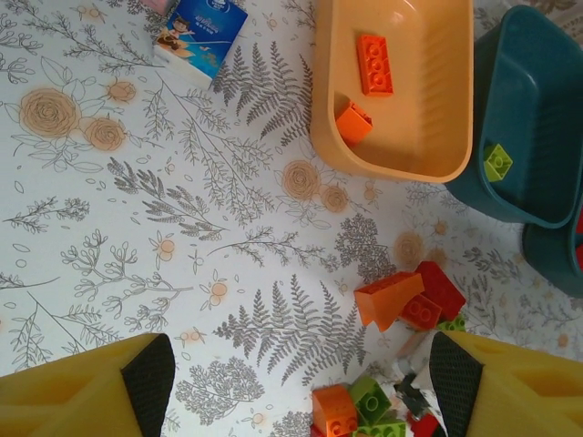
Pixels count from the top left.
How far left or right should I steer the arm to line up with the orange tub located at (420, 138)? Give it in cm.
Roughly 14.0 cm to the right for the orange tub located at (420, 138).
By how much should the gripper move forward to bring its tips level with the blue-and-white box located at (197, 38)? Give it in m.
0.259 m along the approach axis.
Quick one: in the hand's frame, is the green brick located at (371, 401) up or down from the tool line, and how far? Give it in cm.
The gripper's vertical error to the green brick located at (371, 401), expressed in its own frame, is 23.7 cm down.
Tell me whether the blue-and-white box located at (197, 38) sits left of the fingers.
Yes.
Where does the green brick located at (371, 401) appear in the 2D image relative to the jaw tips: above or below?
In the 2D image, the green brick located at (371, 401) is below the jaw tips.
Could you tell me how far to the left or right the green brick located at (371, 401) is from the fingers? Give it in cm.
For the green brick located at (371, 401): 7.2 cm to the right.
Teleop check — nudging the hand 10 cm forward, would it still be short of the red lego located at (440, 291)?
Yes.
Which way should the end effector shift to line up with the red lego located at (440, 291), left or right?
right
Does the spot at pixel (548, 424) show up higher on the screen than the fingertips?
No.
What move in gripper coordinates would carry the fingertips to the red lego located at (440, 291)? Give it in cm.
In gripper coordinates, the offset from the fingertips to the red lego located at (440, 291) is 15.4 cm to the right, 16.5 cm down and 24.0 cm forward.
